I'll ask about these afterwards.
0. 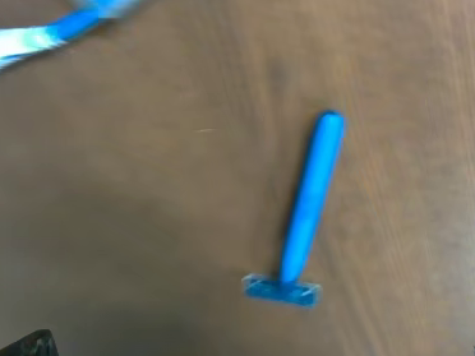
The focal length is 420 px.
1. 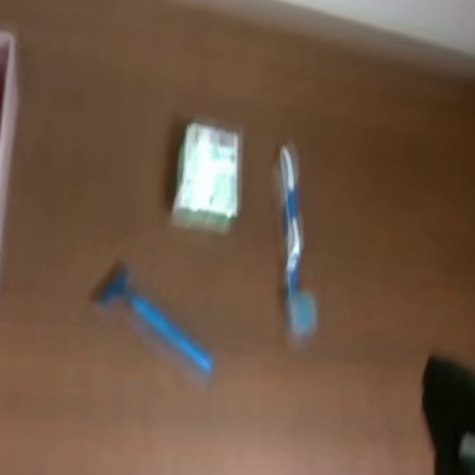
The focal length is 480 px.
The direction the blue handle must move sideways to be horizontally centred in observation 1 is right.
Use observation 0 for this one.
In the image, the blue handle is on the right.
